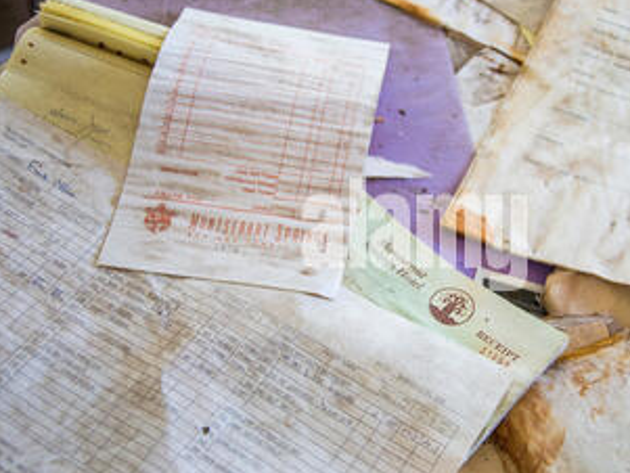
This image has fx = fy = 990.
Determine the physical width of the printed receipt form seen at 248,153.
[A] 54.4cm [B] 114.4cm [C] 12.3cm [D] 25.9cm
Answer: C
